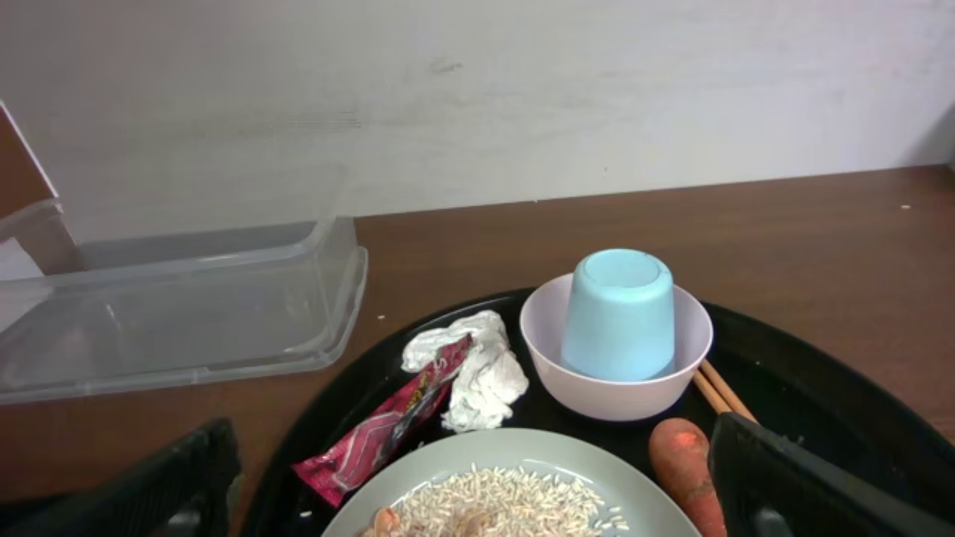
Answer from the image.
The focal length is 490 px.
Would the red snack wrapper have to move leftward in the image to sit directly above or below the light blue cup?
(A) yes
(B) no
B
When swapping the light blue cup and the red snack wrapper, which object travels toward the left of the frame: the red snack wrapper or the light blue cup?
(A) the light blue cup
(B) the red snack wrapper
A
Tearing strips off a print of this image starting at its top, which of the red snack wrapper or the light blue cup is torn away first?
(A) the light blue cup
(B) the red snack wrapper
A
